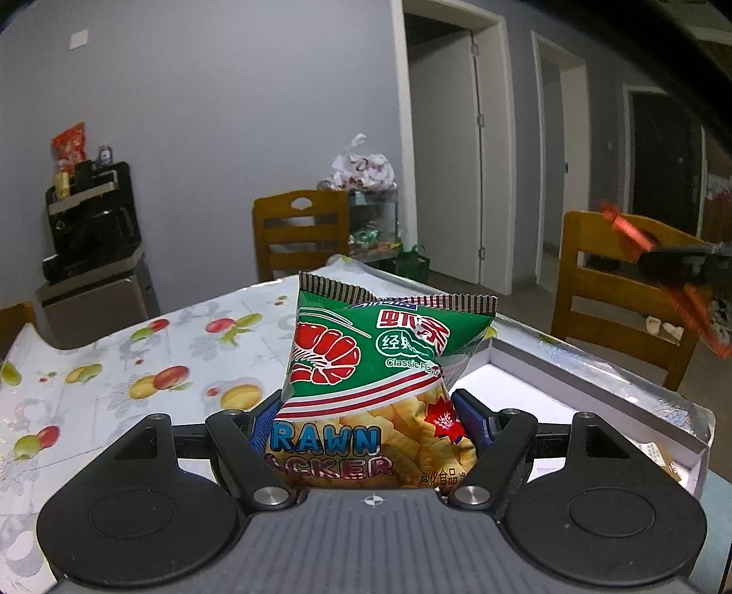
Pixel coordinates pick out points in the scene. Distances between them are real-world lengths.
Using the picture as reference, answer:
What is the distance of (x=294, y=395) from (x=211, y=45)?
163.6 cm

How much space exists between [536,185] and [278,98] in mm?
1976

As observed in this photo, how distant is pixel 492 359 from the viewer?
40.7cm

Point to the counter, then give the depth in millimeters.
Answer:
(137,365), 460 millimeters

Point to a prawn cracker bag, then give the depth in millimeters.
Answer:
(384, 365), 117 millimeters

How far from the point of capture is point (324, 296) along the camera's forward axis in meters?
0.152

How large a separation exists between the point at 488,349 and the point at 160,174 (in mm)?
1406

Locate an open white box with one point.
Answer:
(594, 406)

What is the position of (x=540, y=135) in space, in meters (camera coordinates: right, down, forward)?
(1.295, -1.362, 2.150)

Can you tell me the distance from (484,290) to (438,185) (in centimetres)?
94.8

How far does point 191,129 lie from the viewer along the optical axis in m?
1.134

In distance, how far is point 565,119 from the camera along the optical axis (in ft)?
8.520

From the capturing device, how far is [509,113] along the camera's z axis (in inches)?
75.88

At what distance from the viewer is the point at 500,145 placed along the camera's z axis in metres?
2.091

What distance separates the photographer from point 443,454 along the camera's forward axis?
0.102m

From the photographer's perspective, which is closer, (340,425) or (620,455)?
(620,455)

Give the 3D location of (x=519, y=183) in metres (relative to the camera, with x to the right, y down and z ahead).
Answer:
(1.063, -0.934, 2.190)

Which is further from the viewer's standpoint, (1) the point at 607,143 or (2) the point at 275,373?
(1) the point at 607,143

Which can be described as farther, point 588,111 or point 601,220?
point 588,111

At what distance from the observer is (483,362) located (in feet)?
1.330
